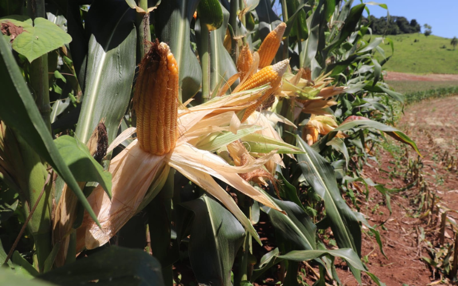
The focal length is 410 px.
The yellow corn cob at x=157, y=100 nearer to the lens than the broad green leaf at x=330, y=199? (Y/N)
Y
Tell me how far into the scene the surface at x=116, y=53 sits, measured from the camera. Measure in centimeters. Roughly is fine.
61
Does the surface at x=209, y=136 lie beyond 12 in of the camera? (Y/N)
Y
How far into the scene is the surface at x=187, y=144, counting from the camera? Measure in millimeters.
583
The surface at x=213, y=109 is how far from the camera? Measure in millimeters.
608
